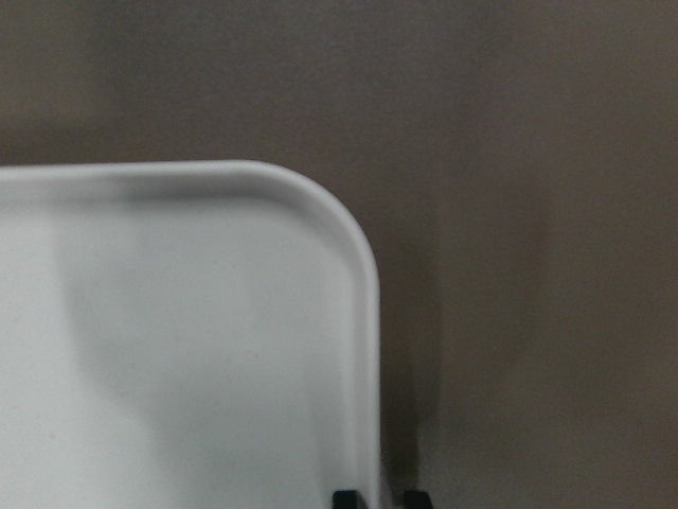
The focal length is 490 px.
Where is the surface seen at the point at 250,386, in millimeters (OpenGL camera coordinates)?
(-25, -38, -138)

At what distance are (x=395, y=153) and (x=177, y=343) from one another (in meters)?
0.079

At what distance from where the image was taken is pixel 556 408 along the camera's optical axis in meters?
0.151

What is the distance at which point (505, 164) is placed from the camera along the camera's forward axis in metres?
0.133

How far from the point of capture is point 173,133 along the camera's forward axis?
12.5cm

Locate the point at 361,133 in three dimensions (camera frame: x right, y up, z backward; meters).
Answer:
(0.006, 0.031, -0.128)

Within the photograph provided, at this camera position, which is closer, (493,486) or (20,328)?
(20,328)

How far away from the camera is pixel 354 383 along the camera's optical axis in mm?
140

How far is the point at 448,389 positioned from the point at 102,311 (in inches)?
3.96

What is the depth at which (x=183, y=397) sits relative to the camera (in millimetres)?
137

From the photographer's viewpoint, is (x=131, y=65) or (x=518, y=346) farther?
(x=518, y=346)

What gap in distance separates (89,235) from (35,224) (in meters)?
0.014

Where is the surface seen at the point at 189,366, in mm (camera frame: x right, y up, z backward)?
(-42, -31, -136)

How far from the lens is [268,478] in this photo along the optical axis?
0.467ft

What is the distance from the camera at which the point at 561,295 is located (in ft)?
0.466

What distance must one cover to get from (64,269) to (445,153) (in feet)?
0.347

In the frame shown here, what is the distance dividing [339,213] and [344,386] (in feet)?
0.163

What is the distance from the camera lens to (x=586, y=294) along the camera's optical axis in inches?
5.61

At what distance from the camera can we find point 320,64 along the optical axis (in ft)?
0.406

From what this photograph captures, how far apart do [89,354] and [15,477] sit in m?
0.043
